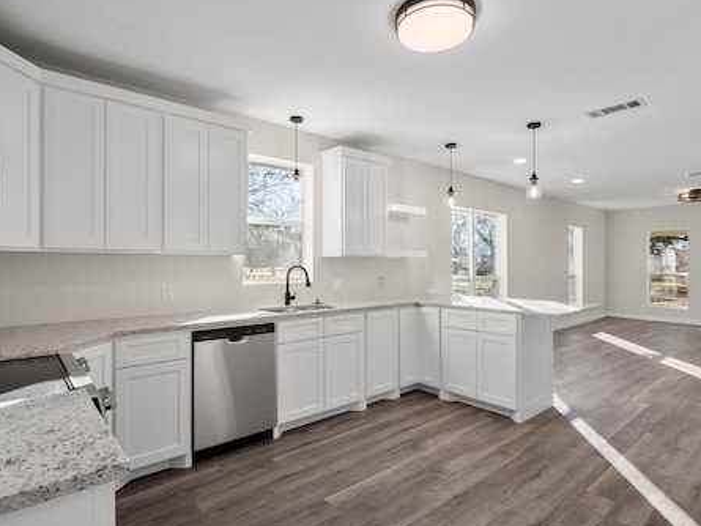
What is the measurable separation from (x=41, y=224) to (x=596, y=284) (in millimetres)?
9821

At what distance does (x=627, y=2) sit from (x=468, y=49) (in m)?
0.79

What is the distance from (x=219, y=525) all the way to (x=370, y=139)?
3.48 meters

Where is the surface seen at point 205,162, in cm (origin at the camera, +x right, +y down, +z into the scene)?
(-104, -72, 310)

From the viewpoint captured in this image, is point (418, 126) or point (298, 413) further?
point (418, 126)

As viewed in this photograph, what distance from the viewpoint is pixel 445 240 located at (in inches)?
219

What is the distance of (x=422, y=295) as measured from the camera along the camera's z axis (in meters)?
5.16

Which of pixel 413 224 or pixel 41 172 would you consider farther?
pixel 413 224

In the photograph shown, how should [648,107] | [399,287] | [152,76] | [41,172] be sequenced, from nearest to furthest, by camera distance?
[41,172] < [152,76] < [648,107] < [399,287]

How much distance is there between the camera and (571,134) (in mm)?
4171

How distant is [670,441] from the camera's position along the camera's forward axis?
3.09 metres

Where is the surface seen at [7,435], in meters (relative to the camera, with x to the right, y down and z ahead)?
(-0.78, 0.39, 0.97)

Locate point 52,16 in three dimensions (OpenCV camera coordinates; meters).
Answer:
(-1.54, -1.27, 2.23)

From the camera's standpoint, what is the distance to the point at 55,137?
2481 millimetres

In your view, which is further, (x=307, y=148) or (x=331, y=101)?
(x=307, y=148)

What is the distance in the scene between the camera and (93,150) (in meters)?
2.62

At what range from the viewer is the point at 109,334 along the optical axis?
7.77 feet

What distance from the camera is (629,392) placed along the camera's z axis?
4189 mm

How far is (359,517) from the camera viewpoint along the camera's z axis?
2.19m

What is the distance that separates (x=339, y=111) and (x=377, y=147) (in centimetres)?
115

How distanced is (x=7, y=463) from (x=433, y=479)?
2.28m

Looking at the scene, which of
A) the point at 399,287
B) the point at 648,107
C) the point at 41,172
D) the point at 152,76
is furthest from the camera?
the point at 399,287

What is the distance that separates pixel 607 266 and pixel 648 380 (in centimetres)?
582
